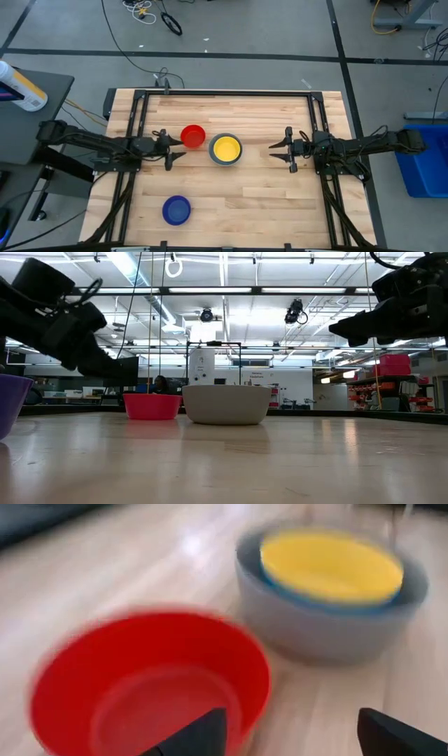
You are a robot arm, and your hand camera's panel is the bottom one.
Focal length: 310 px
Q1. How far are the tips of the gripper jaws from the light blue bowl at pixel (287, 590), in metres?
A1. about 0.140 meters

